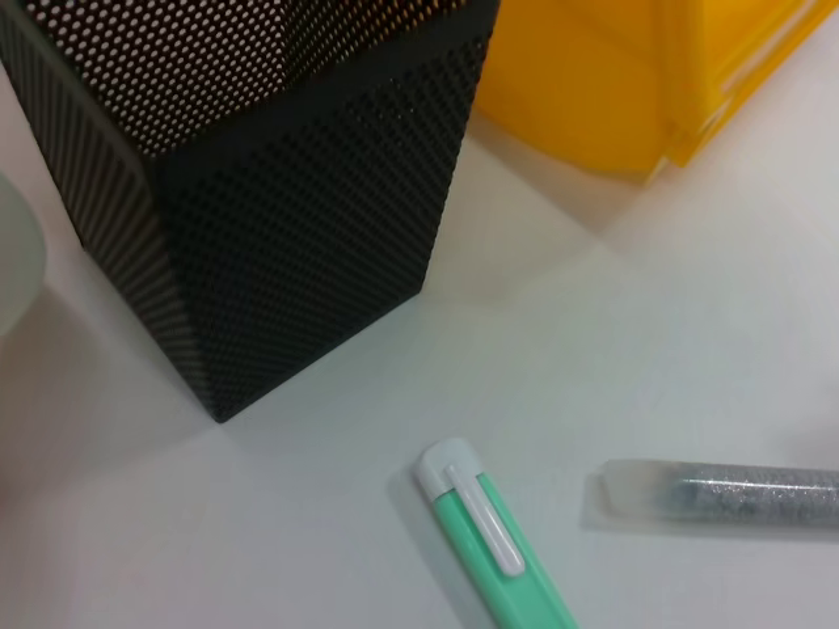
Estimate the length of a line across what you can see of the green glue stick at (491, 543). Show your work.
Physical size: about 1.6 cm
Edges: (462, 562), (518, 528)
Size in the image = sqrt((518 - 462)^2 + (562 - 528)^2) = 66 px
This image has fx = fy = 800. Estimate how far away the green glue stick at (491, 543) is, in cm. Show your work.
Distance = focal length * physical size / size in the image = 800 * 1.6 / 66 = 19.4 cm
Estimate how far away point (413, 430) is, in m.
0.22
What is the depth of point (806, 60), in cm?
30.6
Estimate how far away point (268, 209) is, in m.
0.14
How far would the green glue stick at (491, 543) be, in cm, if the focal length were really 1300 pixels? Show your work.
Distance = focal length * physical size / size in the image = 1300 * 1.6 / 66 = 31.5 cm
